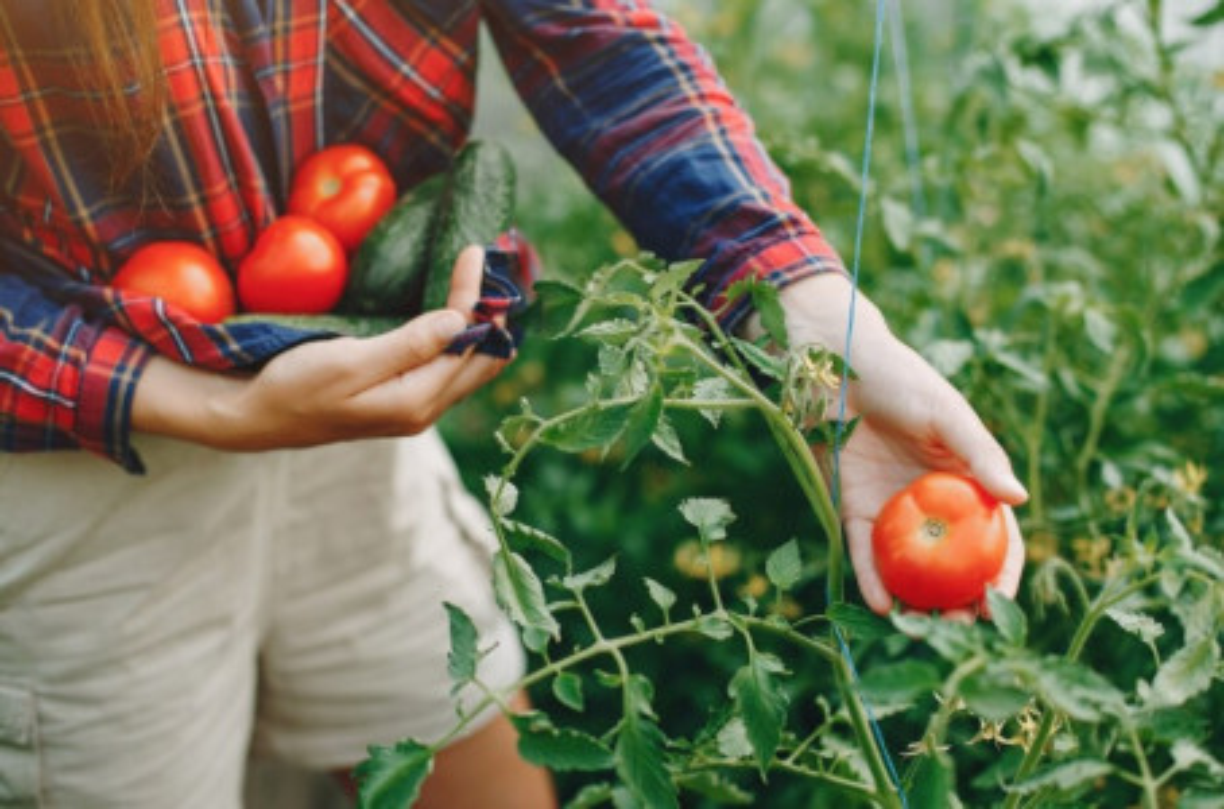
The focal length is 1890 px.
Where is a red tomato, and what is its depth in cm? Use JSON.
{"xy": [939, 543], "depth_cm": 97.1}
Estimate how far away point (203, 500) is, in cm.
118.7
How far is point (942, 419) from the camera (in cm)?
100.3
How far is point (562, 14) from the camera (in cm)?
117.8
